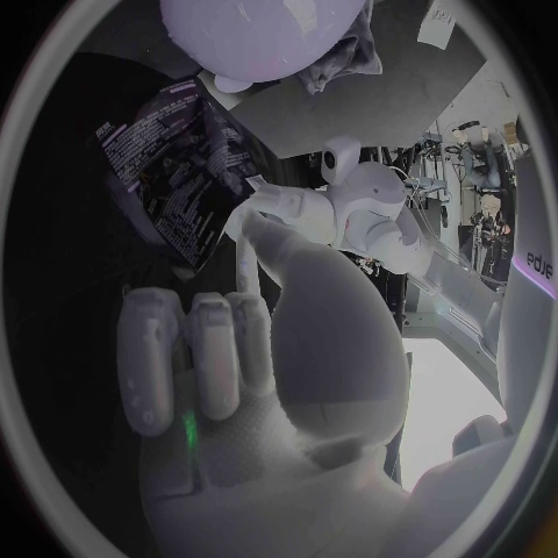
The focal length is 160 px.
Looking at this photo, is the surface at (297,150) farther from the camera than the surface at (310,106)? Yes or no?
yes
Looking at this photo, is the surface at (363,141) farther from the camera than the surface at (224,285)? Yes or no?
no
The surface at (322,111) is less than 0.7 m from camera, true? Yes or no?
yes
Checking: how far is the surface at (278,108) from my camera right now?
0.322 m
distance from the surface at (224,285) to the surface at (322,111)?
0.768 m
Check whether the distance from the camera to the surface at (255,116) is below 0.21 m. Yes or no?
no
